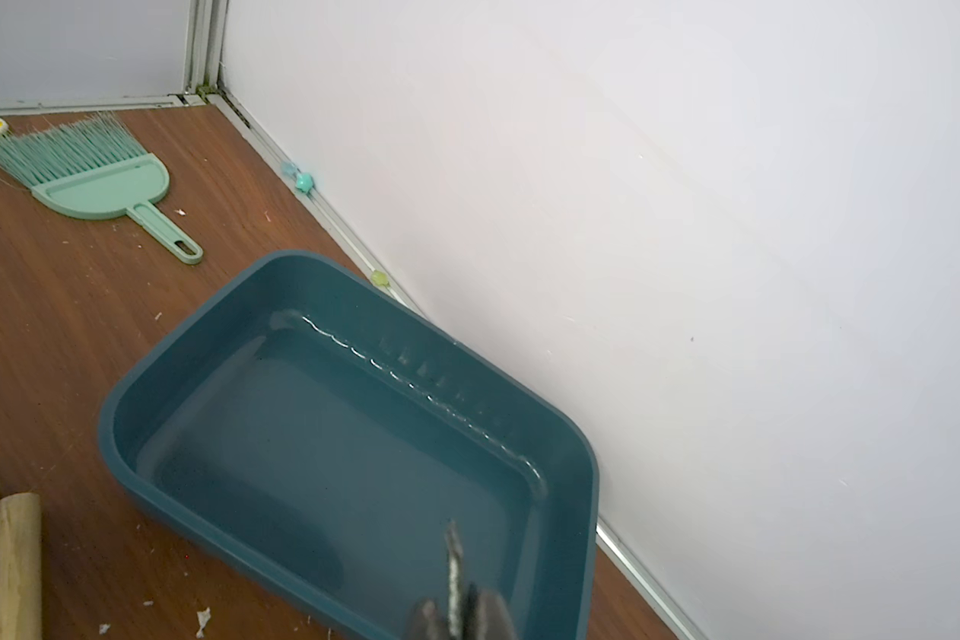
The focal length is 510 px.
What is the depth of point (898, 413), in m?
0.345
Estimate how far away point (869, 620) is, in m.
0.397
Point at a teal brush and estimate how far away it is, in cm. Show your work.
Location: (83, 165)
Endpoints: (45, 131), (196, 262)
Apparent size = √((196 − 45)² + (262 − 131)²) = 200 px
True size ≈ 20.1 cm
Distance = focal length × true size ÷ apparent size = 510 × 20.1 ÷ 200 = 51.3 cm
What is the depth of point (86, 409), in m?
0.390
